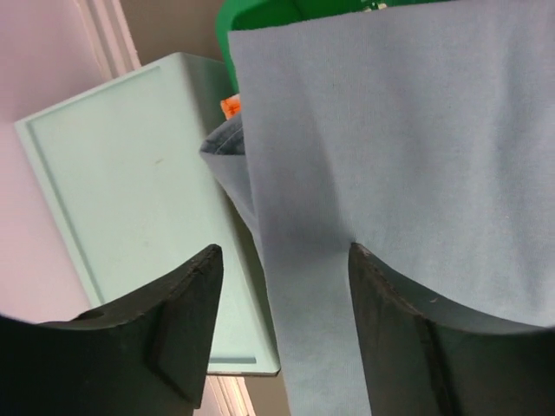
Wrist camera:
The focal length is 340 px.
Prompt: What's the 3D distance the spot at [366, 12] to the spot at [374, 153]?
Response: I get 5.6 cm.

Prompt: Find the distance between the pale-teal box located at [131, 173] and the camera.
Response: It's 24.1 cm away.

